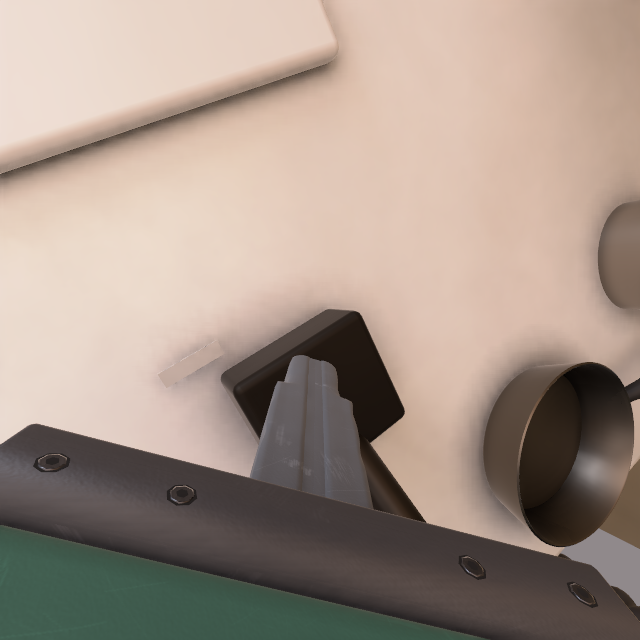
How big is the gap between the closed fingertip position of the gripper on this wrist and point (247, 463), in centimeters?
13.5

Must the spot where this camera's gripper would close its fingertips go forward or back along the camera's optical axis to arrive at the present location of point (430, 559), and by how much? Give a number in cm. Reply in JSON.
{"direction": "back", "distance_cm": 11.9}

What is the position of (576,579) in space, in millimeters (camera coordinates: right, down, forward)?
(47, 48, 71)

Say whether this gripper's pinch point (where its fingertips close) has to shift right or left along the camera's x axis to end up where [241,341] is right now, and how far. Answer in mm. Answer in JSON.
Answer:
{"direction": "left", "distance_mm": 51}

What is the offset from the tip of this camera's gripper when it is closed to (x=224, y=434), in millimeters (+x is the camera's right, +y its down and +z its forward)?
(-63, 52, 92)

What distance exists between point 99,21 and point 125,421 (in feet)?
0.76

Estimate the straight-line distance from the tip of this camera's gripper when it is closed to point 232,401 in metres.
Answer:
0.10

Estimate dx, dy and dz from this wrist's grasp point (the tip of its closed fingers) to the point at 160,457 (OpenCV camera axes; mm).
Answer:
(-23, -5, -114)

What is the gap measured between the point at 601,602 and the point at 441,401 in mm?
300

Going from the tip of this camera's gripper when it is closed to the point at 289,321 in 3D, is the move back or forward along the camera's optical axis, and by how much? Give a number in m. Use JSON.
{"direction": "forward", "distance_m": 0.107}

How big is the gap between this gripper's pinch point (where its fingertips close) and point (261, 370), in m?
0.06

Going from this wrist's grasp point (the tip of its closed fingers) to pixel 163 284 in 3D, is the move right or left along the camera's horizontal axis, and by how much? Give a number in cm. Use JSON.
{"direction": "left", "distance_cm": 9.7}

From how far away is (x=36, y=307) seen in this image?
0.735ft

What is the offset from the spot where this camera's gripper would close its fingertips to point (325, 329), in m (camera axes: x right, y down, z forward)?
(0.009, -0.023, 0.069)

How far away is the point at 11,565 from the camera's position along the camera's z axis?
1.72 inches

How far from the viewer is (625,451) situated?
0.41 meters

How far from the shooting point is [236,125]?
0.871 feet

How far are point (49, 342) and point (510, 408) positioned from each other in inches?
14.64

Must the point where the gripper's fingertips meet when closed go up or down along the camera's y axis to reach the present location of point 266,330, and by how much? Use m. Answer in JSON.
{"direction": "up", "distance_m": 0.022}

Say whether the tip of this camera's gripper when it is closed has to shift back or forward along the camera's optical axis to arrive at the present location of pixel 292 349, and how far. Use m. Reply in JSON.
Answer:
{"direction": "forward", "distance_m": 0.061}
